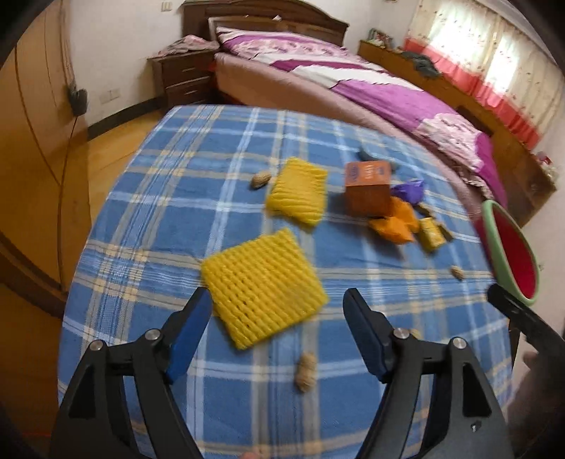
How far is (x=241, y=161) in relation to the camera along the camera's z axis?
0.258 metres

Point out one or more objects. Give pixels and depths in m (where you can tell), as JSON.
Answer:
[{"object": "orange box", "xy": [369, 189], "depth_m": 0.197}, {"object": "yellow foam net", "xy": [261, 282]}]

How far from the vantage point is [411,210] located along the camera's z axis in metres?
0.221

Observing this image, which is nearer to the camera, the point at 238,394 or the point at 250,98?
the point at 238,394

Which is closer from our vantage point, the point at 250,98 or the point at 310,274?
the point at 310,274

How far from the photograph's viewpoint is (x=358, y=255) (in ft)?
0.673

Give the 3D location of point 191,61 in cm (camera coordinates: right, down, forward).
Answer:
(-61.3, -119.5, 105.7)

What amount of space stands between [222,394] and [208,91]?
1.766 m

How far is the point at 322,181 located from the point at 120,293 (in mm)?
237

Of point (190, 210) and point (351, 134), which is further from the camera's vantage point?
point (351, 134)

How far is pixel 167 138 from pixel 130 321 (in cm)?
25.7

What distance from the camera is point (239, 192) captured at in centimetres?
22.8

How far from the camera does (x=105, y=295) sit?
0.459ft

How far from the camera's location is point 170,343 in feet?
0.219

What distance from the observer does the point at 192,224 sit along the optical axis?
0.196 metres

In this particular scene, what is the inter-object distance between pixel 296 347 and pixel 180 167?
0.766 feet

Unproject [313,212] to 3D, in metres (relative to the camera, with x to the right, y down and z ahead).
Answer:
(0.032, -0.020, 0.208)

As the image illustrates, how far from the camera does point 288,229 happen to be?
0.686ft
